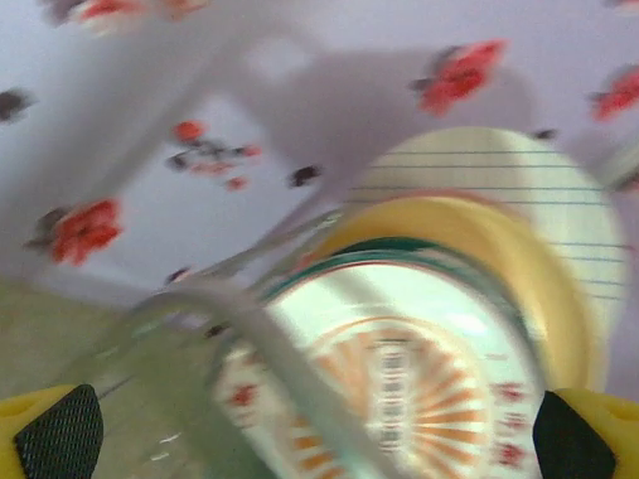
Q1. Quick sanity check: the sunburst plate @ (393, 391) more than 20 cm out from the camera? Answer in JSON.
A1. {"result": true}

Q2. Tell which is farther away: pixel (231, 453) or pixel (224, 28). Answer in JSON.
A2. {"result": "pixel (224, 28)"}

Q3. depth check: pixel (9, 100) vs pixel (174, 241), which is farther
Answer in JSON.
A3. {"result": "pixel (174, 241)"}

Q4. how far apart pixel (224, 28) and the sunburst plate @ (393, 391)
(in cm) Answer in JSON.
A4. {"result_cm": 37.8}

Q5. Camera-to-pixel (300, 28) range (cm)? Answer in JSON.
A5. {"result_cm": 49.8}

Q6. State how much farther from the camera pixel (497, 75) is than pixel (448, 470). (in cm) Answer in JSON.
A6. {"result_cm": 35.7}

